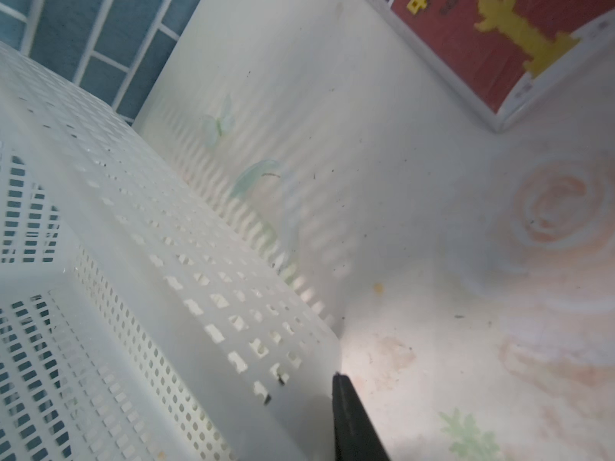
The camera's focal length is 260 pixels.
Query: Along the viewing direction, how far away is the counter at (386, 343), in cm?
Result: 14.4 centimetres
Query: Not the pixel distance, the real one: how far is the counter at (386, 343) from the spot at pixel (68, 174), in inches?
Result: 6.1 inches
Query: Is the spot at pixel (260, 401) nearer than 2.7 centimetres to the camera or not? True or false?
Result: False
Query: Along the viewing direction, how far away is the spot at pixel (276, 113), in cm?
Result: 19.1 centimetres
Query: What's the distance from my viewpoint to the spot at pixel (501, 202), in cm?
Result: 12.0 centimetres
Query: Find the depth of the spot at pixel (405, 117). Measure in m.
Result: 0.142 metres
